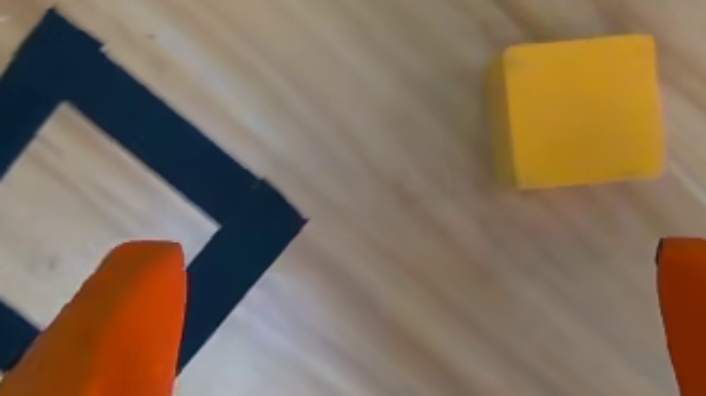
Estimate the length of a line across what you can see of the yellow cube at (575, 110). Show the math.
True span ≈ 3.7 cm
Edge pixels: (569, 42), (582, 182)
Apparent span = √((582 − 569)² + (182 − 42)²) = 141 px
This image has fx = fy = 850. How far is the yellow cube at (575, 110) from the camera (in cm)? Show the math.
Depth = focal length × true span / apparent span = 850 × 3.7 / 141 = 22.3 cm
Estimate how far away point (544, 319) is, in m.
0.271
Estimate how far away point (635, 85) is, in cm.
22.4
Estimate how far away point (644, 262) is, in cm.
27.0
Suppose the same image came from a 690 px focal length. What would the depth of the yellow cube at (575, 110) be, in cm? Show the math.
Depth = focal length × true span / apparent span = 690 × 3.7 / 141 = 18.1 cm
